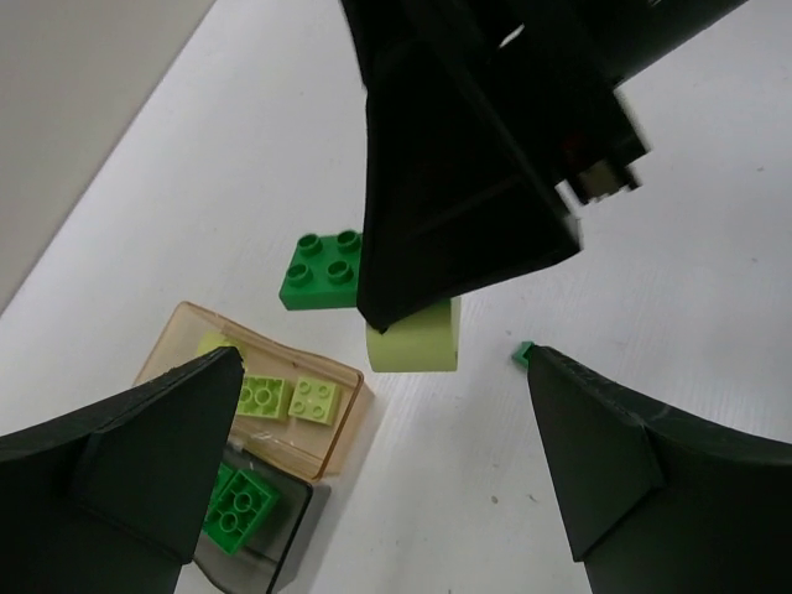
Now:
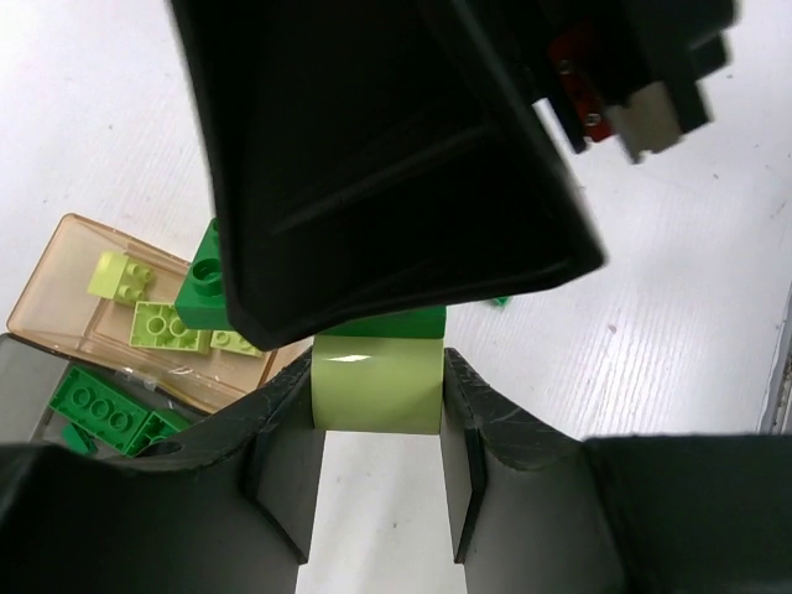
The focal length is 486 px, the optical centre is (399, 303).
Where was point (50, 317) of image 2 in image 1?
hidden
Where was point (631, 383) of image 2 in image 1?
hidden
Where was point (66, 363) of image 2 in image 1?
hidden
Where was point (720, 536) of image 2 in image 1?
on the gripper
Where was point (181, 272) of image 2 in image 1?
[266, 349]
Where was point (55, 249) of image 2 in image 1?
[170, 330]
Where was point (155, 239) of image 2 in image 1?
[245, 321]
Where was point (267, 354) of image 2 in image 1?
[336, 423]
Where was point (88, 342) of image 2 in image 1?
hidden
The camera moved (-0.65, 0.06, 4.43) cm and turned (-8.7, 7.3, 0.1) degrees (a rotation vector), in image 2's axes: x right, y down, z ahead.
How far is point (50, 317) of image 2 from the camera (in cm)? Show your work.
Same point in image 1: hidden, so can't triangulate
Depth ≈ 31.2 cm
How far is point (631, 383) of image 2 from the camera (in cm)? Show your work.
Same point in image 1: hidden, so can't triangulate
Depth ≈ 34.3 cm
